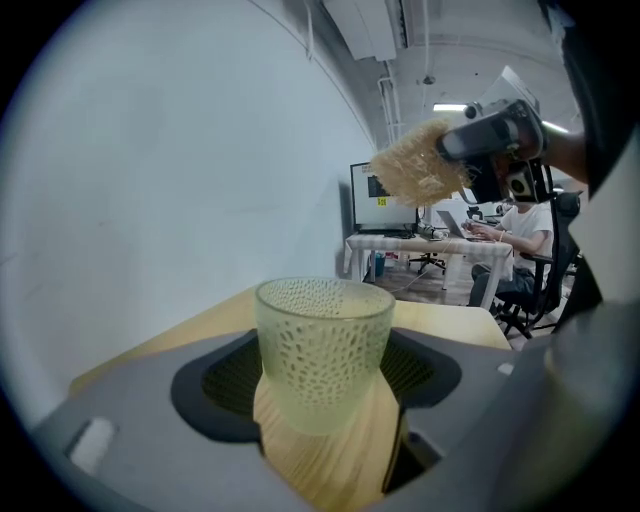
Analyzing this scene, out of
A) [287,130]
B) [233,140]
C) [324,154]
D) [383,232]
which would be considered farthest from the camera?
[383,232]

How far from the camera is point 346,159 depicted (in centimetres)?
112.5

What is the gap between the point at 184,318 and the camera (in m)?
0.265

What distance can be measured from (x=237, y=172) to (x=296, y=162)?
310 mm

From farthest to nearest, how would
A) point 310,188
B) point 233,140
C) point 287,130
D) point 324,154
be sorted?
point 324,154, point 310,188, point 287,130, point 233,140

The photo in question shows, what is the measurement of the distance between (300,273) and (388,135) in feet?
12.681

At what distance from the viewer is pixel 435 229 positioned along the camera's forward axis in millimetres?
783

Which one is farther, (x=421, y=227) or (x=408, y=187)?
(x=421, y=227)

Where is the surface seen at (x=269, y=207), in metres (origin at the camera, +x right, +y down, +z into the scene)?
(-0.168, -0.164, 0.488)

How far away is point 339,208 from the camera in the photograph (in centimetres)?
102.3

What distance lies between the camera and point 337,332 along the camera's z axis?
52 millimetres

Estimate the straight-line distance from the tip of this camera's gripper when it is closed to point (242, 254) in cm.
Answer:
38.2

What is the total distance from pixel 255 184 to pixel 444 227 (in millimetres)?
1405

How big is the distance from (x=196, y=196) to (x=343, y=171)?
3.478ft

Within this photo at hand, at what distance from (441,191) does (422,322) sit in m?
0.231

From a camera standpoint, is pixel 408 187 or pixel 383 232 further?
pixel 383 232

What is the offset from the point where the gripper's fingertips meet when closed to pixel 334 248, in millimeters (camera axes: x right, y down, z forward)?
(95, -98, 867)

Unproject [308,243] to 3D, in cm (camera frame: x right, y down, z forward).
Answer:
(-4.9, -5.7, 71.2)

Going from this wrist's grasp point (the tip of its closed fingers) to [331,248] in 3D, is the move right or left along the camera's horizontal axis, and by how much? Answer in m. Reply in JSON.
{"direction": "right", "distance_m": 0.073}

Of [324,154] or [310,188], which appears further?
[324,154]

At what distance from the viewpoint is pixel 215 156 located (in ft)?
0.990

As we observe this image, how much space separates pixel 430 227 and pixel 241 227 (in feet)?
3.375

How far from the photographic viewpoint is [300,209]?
2.103ft

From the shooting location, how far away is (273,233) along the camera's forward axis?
1.691ft

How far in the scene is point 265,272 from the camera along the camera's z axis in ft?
1.612

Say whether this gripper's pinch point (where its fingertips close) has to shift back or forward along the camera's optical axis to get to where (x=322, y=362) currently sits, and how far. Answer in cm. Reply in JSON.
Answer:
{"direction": "back", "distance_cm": 5.4}

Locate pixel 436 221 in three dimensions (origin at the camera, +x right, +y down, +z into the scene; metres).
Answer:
(1.000, -0.288, 1.069)
